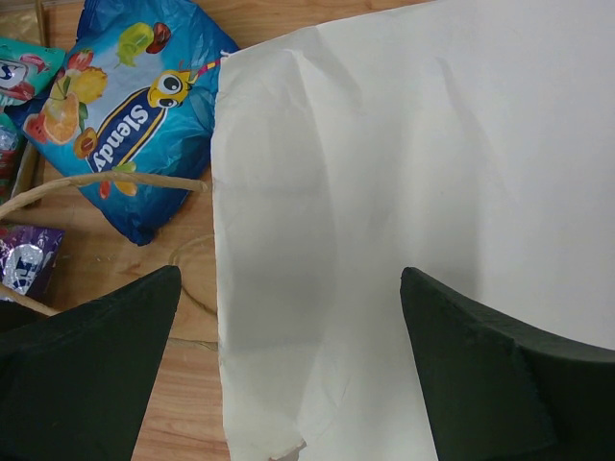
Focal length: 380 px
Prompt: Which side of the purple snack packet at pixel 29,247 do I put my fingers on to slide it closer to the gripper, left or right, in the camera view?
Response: left

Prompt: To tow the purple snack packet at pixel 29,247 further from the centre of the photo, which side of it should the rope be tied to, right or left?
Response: left

